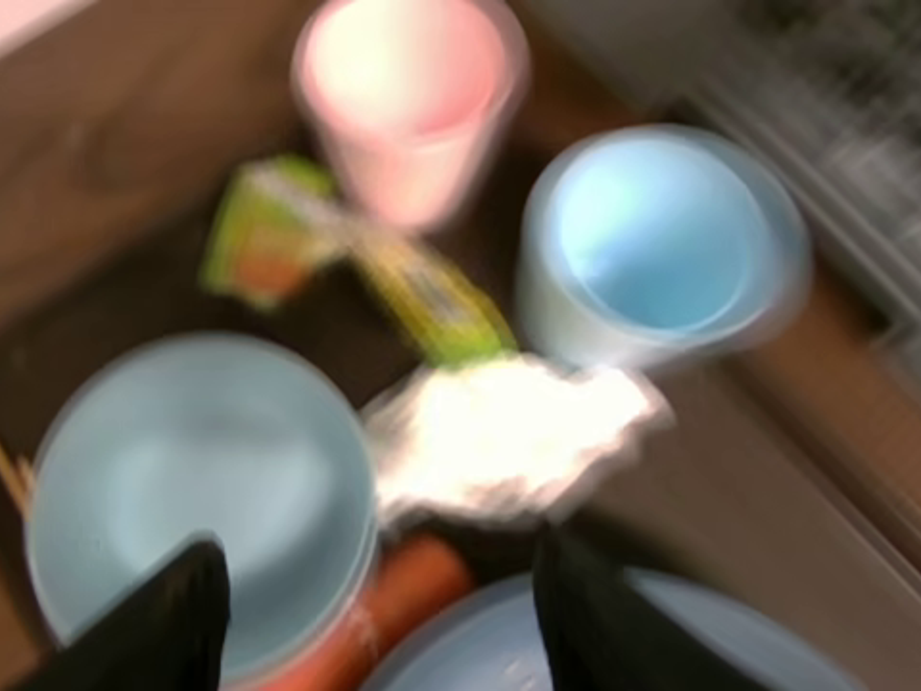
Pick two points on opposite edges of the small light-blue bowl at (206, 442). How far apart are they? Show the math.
True size ≈ 12.8 cm
Edge pixels: (39, 461), (374, 544)
Apparent size = √((374 − 39)² + (544 − 461)²) = 345 px
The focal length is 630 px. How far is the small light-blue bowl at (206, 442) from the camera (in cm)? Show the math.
Depth = focal length × true size ÷ apparent size = 630 × 12.8 ÷ 345 = 23.4 cm
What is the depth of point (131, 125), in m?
0.320
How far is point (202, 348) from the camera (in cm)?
25.0
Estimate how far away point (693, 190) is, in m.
0.218
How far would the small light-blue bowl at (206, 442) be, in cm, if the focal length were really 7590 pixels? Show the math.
Depth = focal length × true size ÷ apparent size = 7590 × 12.8 ÷ 345 = 281.6 cm
